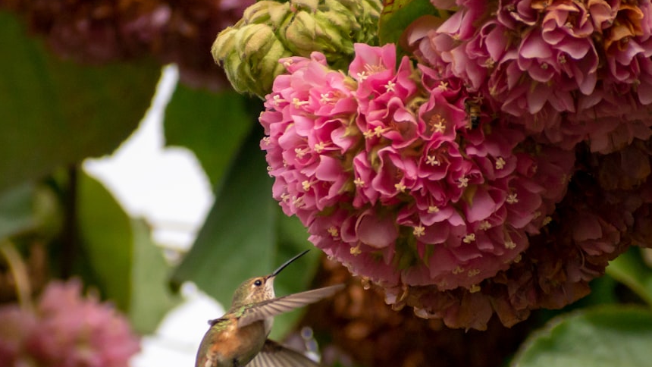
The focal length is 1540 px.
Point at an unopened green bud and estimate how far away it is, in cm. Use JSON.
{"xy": [296, 32], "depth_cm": 65.9}
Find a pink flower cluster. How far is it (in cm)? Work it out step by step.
Pixel: (405, 171)
Edge pixels: (267, 108), (537, 230)
Size in pixels = √((537 - 267)² + (230 - 108)²) = 296 px
Real size ≈ 12.3 cm
Distance from the camera = focal length · real size / size in pixels = 1540 · 12.3 / 296 = 64.0 cm
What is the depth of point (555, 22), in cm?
61.6
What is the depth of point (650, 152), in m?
0.654
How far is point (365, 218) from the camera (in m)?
0.639
